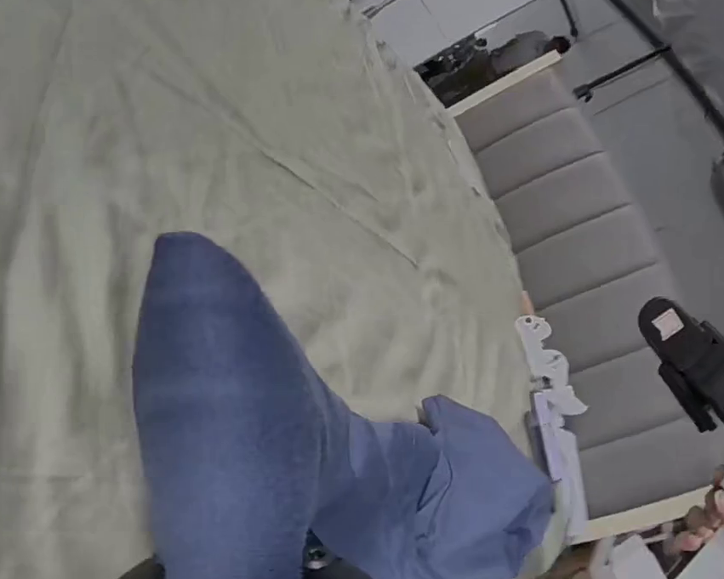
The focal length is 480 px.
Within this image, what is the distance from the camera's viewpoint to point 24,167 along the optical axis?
0.509 feet

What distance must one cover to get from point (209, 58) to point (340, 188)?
0.526 feet

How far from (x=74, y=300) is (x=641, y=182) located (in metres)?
8.387

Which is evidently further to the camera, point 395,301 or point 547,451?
point 547,451

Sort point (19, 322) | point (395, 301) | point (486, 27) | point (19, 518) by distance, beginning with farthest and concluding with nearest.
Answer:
point (486, 27) > point (395, 301) > point (19, 322) > point (19, 518)

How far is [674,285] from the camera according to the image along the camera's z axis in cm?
96.4

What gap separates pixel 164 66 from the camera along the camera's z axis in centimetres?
26.7

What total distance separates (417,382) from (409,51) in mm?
3020

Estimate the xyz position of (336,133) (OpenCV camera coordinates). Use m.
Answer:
(-0.022, -0.160, 0.482)

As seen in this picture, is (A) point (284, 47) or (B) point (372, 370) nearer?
(B) point (372, 370)

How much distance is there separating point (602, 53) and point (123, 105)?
9.843 meters

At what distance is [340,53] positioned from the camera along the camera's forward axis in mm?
658

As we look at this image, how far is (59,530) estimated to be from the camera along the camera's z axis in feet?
0.389

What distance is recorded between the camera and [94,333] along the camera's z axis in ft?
0.524

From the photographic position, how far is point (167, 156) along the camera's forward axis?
0.236 metres

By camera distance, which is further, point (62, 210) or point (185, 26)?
point (185, 26)

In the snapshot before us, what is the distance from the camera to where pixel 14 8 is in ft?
0.566

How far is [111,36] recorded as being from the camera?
0.232 meters

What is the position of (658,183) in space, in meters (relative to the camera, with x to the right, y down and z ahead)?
(4.719, -1.661, 6.770)

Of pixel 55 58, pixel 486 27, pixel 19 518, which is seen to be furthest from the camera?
pixel 486 27

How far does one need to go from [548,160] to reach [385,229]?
35.29 inches

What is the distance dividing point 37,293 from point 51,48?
5.40 inches

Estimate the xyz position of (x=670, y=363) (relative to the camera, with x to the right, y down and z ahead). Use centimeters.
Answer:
(24.2, 5.2, 33.2)
